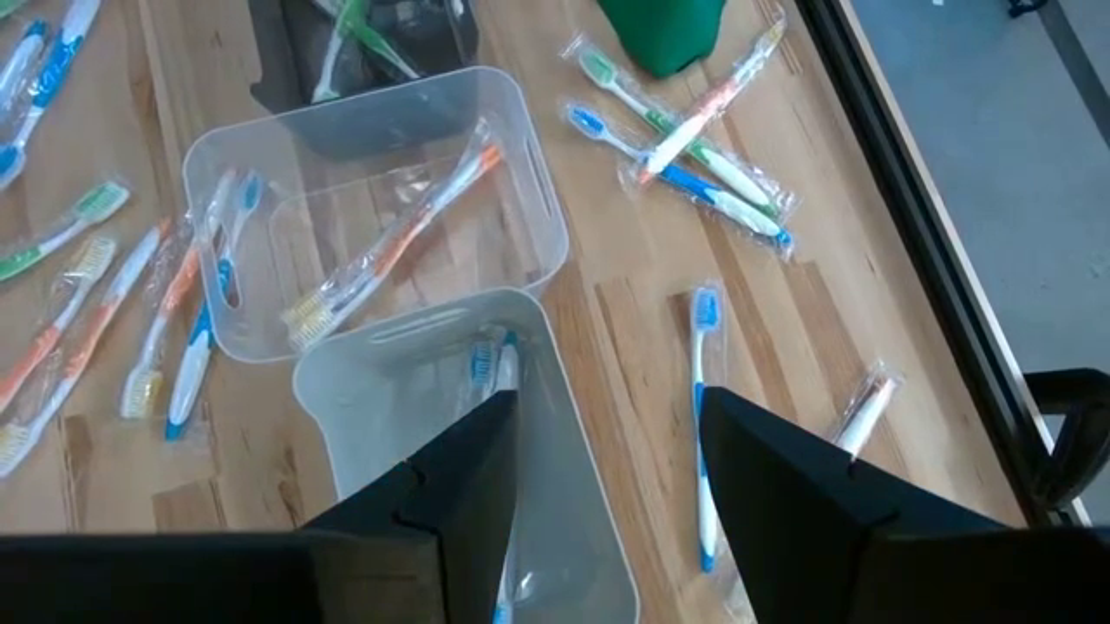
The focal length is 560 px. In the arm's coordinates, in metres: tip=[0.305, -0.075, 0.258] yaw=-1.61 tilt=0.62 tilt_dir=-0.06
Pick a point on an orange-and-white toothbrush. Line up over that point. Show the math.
Orange-and-white toothbrush: pixel (21, 435)
Spot straight below the gripper: (581, 439)
Offset right in the picture ~ -0.347 m
Offset up in the picture ~ 0.001 m
Picture right, in the arm's axes = (cos(yaw), sin(yaw)) = (cos(-1.61), sin(-1.61)) = (-0.039, -0.999)
Picture up, in the arm's axes = (-sin(yaw), cos(yaw)) = (0.999, -0.039)
Move = offset right * picture right + offset up * picture up = -0.347 * (-0.039, -0.999) + 0.001 * (0.999, -0.039) = (0.015, 0.347) m
New position = tip + move = (0.305, -0.075) + (0.015, 0.347) = (0.320, 0.272) m
Distance to move = sqrt(0.015**2 + 0.347**2) = 0.347 m
Lined up before moving (within 0.02 m)? 0.347 >= 0.02, so no
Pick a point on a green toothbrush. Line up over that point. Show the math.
Green toothbrush: pixel (106, 198)
Spot straight below the gripper: (581, 439)
Offset right in the picture ~ -0.323 m
Offset up in the picture ~ 0.159 m
Picture right, in the arm's axes = (cos(yaw), sin(yaw)) = (cos(-1.61), sin(-1.61)) = (-0.039, -0.999)
Picture up, in the arm's axes = (-sin(yaw), cos(yaw)) = (0.999, -0.039)
Move = offset right * picture right + offset up * picture up = -0.323 * (-0.039, -0.999) + 0.159 * (0.999, -0.039) = (0.171, 0.316) m
New position = tip + move = (0.305, -0.075) + (0.171, 0.316) = (0.476, 0.241) m
Distance to move = sqrt(0.171**2 + 0.316**2) = 0.359 m
Lined up before moving (within 0.02 m)? 0.359 >= 0.02, so no
